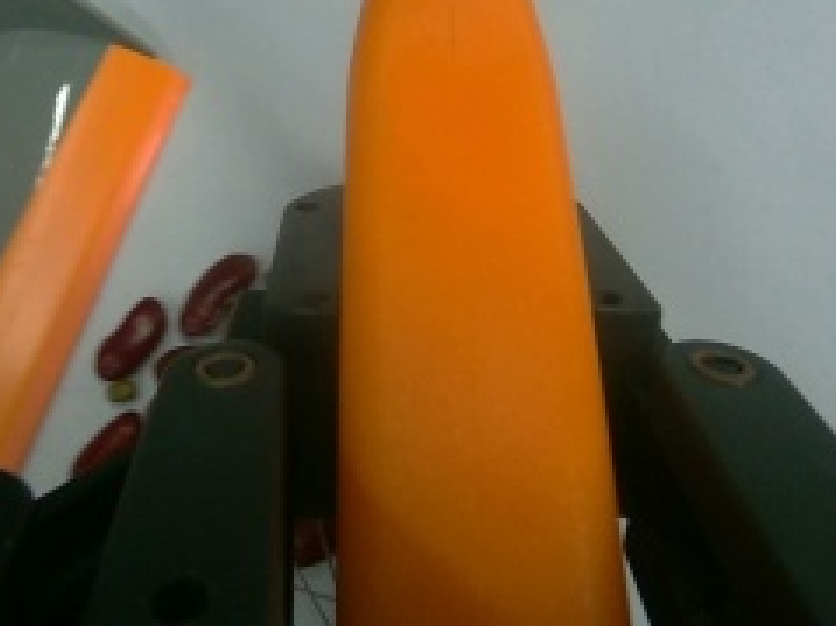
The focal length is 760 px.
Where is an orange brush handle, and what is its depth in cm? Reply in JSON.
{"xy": [477, 459], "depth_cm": 6.6}
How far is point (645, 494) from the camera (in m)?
0.073
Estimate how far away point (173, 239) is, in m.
0.142
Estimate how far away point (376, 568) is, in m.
0.064
